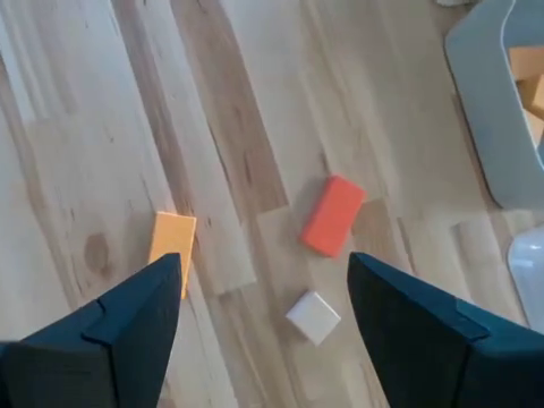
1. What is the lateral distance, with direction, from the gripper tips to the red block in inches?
2.6 to the right
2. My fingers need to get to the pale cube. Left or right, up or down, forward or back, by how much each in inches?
2.0 to the right; 5.0 down; 5.6 forward
